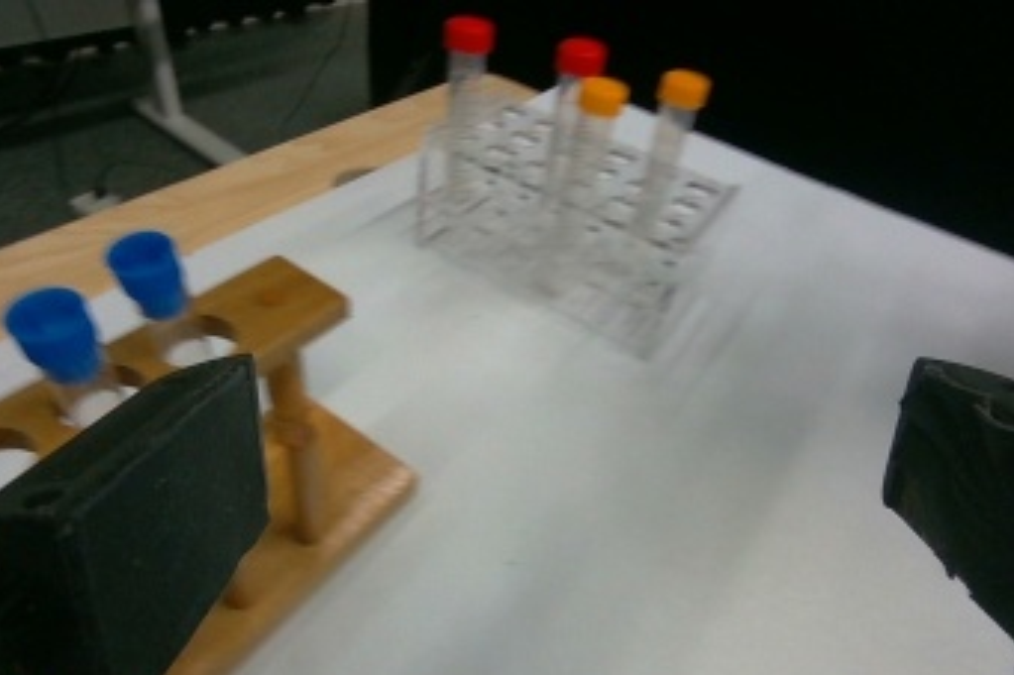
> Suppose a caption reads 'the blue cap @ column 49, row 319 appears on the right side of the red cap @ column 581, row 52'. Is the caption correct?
No
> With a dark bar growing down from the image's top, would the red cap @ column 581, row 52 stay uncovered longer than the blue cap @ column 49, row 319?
No
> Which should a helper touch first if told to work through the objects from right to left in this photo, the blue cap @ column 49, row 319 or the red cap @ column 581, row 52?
The red cap
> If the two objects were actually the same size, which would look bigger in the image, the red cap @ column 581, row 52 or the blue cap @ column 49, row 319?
The blue cap
